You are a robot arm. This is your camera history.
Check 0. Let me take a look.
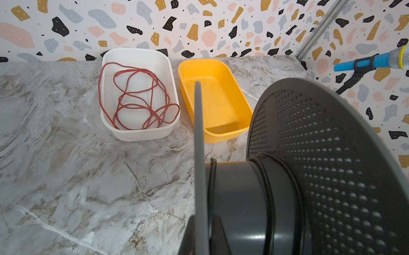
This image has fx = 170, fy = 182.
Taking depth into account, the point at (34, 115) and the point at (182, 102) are 33.1 centimetres apart.
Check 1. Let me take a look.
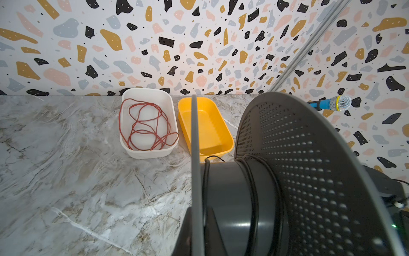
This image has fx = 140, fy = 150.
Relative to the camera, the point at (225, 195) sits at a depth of 10.5 centimetres.
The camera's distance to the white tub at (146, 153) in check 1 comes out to 40.1 centimetres.
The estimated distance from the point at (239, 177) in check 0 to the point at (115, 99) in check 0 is 42.0 centimetres.
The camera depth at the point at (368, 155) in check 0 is 6.2 centimetres.
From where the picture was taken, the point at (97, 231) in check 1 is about 32.7 centimetres away.
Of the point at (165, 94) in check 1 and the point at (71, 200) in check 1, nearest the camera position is the point at (71, 200) in check 1.
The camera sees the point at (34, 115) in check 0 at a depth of 38.2 centimetres.
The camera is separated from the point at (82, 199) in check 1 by 34.9 centimetres.
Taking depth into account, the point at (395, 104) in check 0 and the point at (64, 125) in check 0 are 98.4 centimetres apart.
